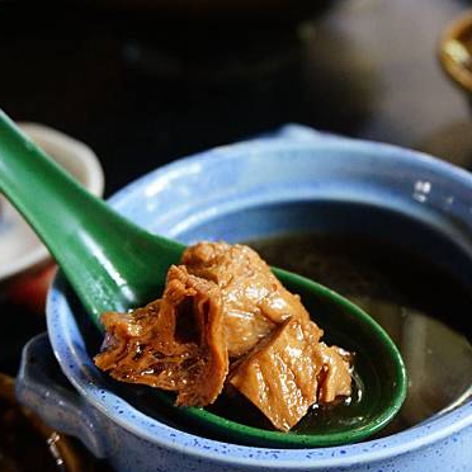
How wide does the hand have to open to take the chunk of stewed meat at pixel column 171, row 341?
29 millimetres

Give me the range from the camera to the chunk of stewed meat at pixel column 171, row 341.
269 millimetres

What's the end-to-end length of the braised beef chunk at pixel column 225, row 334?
56 millimetres

